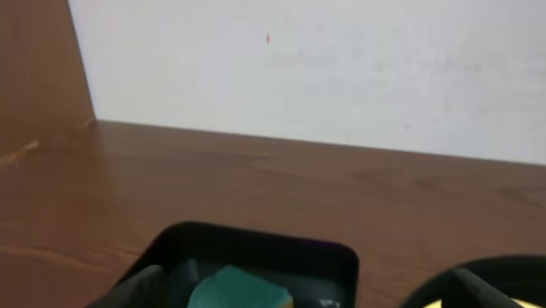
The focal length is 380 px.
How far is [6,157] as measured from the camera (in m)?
0.598

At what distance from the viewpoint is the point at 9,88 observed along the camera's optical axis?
1.925ft

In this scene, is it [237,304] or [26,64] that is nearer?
[237,304]

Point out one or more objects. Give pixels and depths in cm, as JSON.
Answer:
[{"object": "pale wall", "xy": [397, 50], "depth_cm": 53.1}]

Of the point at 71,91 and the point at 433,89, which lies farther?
the point at 71,91

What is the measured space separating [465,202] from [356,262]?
226 millimetres

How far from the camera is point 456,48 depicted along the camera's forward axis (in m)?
0.510

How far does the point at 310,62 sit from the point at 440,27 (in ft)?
0.629

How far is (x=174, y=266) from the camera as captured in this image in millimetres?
370

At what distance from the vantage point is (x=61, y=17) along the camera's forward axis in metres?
0.650

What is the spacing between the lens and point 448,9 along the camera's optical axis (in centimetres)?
49.1

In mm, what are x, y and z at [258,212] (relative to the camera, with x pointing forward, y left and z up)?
(463, 16, -71)

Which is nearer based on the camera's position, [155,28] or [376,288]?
[376,288]

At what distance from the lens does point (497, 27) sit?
0.486 m

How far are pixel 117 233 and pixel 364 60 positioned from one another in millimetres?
401

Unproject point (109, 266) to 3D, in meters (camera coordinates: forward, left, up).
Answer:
(0.389, 0.162, -0.112)

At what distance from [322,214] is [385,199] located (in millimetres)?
90

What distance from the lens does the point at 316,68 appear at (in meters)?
0.574
